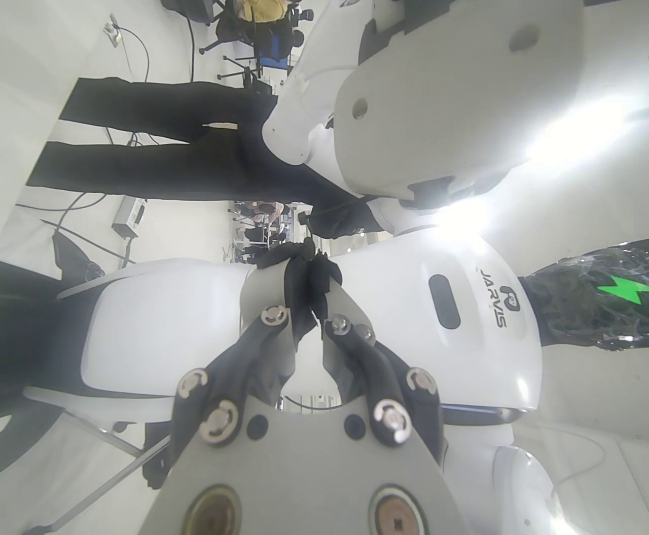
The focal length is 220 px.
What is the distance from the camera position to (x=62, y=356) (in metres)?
0.37

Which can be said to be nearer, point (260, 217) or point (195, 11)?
point (195, 11)

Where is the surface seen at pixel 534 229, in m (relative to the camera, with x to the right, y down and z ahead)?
(2.799, -0.460, 2.847)

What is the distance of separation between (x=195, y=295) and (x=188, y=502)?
30.5 cm

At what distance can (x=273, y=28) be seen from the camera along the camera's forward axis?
2582mm

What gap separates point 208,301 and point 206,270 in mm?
54

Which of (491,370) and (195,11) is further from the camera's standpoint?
(195,11)

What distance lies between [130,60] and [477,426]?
230.4 centimetres

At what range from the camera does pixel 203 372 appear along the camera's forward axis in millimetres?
75

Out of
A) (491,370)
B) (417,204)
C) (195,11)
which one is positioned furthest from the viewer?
(195,11)

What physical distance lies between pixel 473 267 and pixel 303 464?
31.9cm

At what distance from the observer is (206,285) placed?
328mm

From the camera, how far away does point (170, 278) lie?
0.33 m

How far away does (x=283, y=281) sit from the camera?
117 millimetres

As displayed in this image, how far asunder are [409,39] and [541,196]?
4.07 m

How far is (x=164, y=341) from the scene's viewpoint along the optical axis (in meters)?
0.29

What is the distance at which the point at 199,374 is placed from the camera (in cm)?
7.4

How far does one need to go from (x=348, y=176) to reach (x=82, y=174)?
109.4 cm

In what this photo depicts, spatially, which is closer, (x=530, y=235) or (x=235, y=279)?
(x=235, y=279)

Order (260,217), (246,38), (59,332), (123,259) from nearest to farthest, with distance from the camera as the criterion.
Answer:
(59,332) → (123,259) → (246,38) → (260,217)

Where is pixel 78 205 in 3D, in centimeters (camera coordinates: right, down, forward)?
(-107.9, -27.7, 104.5)

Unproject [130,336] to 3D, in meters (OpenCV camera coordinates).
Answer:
(-0.232, 0.090, 0.288)

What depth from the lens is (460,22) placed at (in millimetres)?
58
